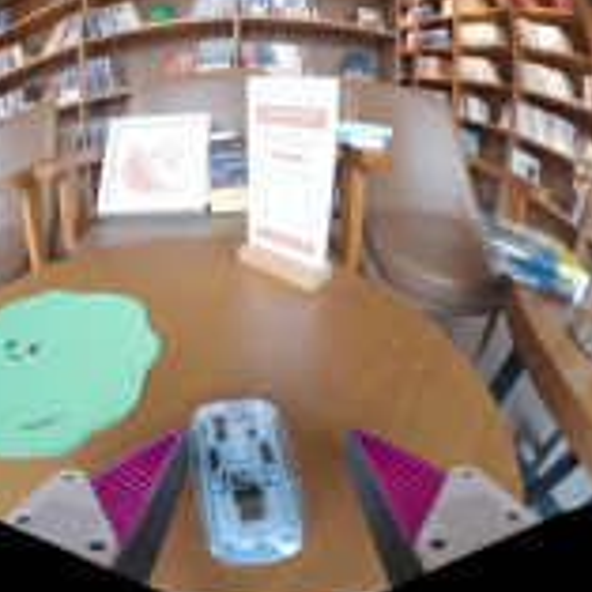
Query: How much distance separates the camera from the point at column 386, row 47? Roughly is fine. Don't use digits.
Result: one hundred fifty centimetres
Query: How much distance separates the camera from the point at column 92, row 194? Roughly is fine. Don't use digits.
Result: one hundred sixty-four centimetres
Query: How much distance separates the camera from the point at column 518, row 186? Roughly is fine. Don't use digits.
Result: eighty-two centimetres
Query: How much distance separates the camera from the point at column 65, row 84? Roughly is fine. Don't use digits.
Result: one hundred twenty-five centimetres
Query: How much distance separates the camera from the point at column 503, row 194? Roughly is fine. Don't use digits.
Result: one hundred ninety-five centimetres
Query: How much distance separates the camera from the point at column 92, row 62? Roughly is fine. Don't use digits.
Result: one hundred twenty centimetres
